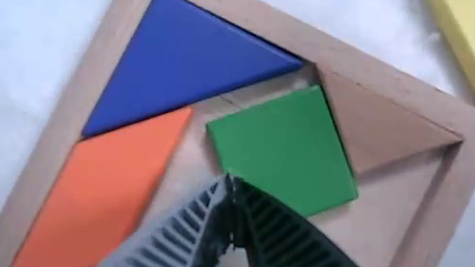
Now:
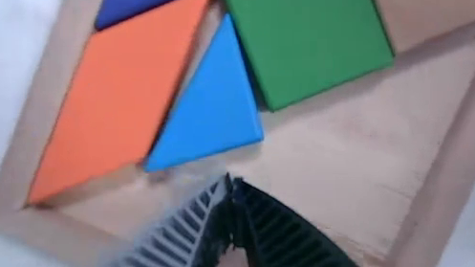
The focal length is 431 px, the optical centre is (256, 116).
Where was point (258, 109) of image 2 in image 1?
hidden
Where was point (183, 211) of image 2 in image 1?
on the gripper
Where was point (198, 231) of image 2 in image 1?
on the gripper
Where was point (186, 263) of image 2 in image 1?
on the gripper
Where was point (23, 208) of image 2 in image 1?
out of view
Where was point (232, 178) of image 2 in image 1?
on the gripper
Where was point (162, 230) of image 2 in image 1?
on the gripper
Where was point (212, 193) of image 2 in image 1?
on the gripper
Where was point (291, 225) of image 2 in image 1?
on the gripper
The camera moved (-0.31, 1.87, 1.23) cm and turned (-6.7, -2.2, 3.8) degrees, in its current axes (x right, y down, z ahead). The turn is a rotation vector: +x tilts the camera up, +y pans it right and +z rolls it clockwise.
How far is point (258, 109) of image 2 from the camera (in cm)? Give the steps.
Match in image 1: hidden, so can't triangulate
Depth by eye ~ 13.3 cm
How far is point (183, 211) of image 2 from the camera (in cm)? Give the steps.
Match in image 1: it moves with the camera, so can't triangulate
Depth by eye ~ 11.0 cm
